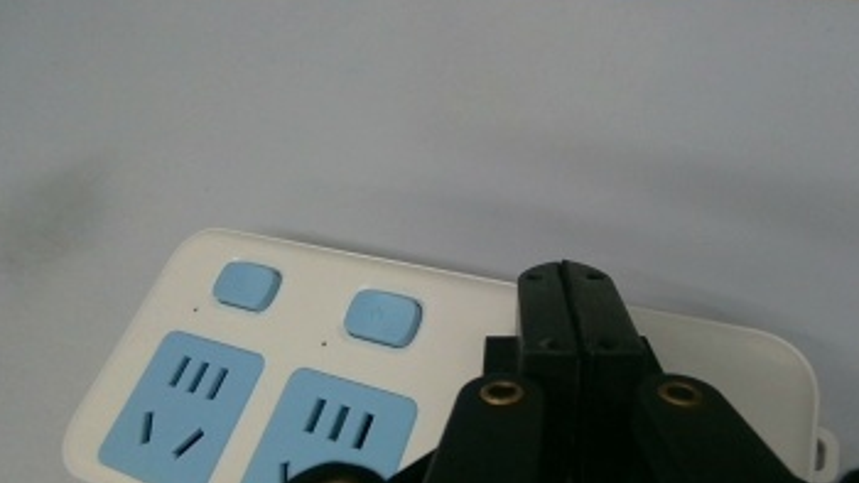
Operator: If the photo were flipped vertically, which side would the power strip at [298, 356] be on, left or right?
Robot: Left.
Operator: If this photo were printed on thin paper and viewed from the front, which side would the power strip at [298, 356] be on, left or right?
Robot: Left.
